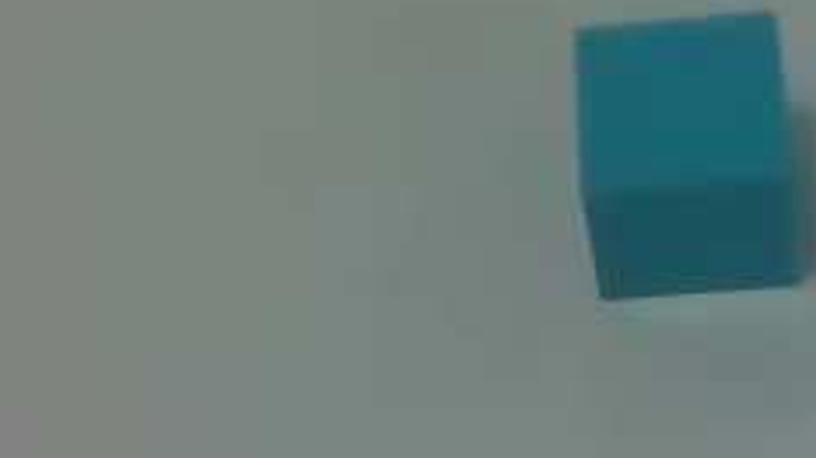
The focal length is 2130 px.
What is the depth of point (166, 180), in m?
0.465
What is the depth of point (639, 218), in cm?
41.2
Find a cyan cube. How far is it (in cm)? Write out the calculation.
Location: (684, 159)
Opposite edges: (675, 18), (699, 290)
Span in pixels = √((699 − 675)² + (290 − 18)²) = 273 px
True span ≈ 5.5 cm
Distance from the camera = focal length × true span ÷ span in pixels = 2130 × 5.5 ÷ 273 = 42.9 cm
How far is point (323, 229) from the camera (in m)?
0.453
